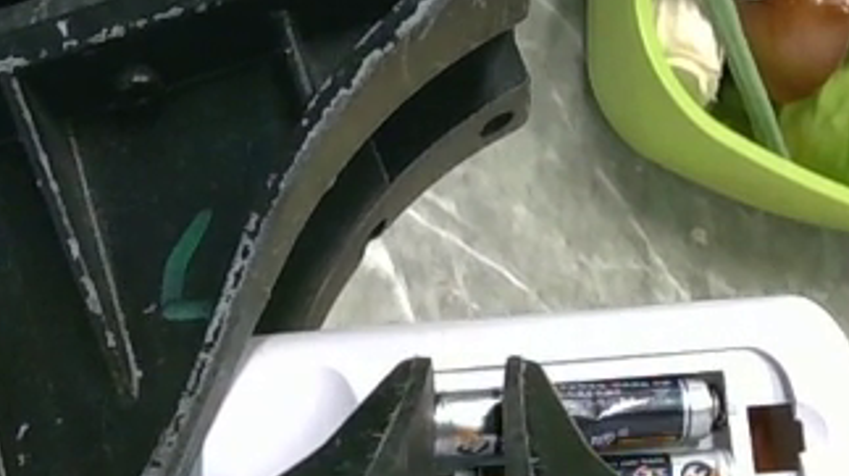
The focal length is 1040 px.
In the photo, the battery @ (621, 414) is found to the right of the gripper.
